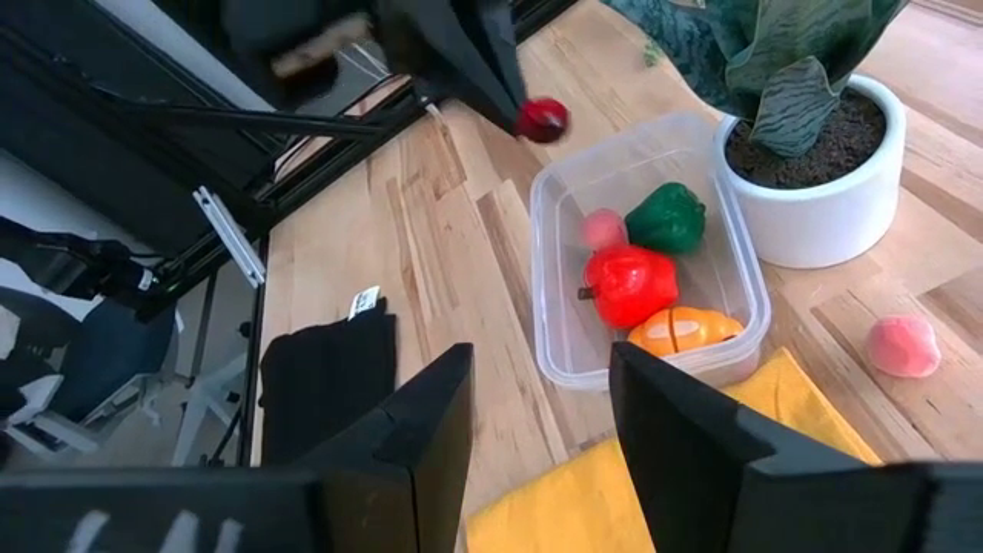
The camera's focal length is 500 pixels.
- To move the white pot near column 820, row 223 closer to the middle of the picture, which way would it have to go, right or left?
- Left
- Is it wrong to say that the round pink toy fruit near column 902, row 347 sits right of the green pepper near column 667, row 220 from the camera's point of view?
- No
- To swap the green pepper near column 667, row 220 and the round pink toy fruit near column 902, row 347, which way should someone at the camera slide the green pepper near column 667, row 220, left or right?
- Right
